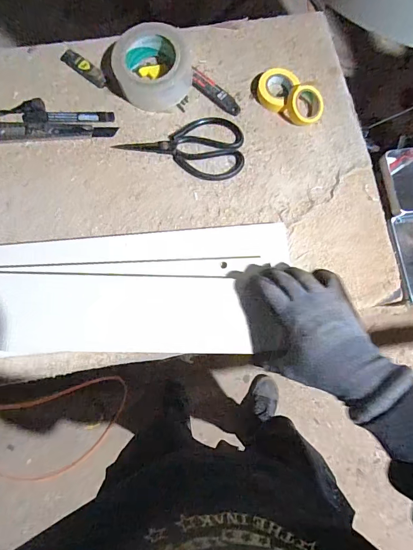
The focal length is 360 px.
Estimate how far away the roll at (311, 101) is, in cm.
55.4
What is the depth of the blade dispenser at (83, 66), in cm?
56.3
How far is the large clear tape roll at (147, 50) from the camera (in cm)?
54.6
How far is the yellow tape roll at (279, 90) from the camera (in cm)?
56.1
